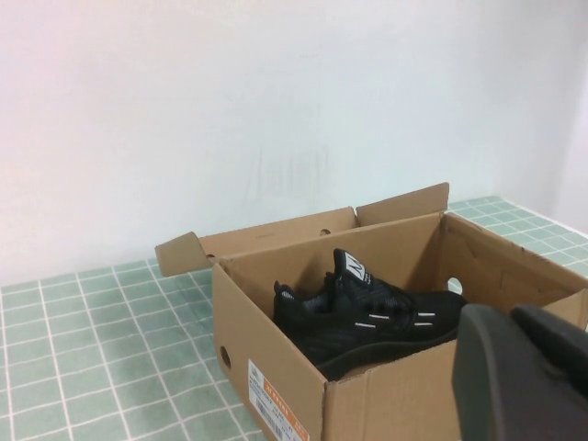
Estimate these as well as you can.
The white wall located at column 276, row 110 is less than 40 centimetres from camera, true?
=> no
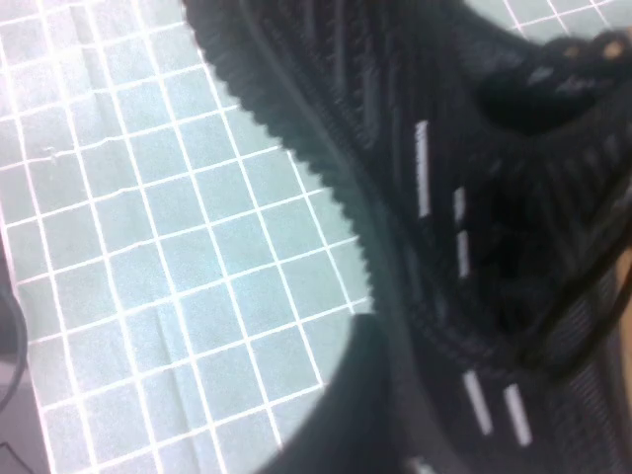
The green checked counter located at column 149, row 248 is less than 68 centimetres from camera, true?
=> yes
